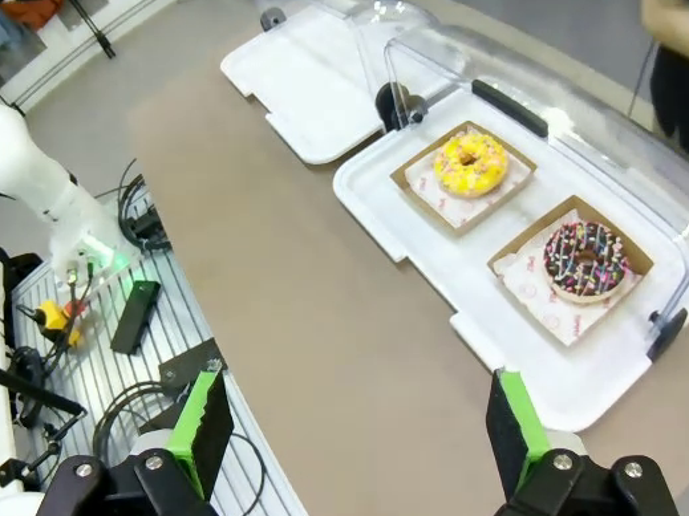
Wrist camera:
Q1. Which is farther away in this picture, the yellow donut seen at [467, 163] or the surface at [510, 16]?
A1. the surface at [510, 16]

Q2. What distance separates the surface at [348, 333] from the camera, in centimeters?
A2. 55.2 cm

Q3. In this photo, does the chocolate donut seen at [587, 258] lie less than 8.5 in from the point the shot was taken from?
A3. no

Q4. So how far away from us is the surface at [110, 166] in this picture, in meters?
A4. 2.433 m

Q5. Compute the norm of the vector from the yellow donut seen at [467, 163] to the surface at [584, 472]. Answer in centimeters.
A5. 53.8 cm

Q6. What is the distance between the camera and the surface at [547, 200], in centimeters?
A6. 54.4 cm

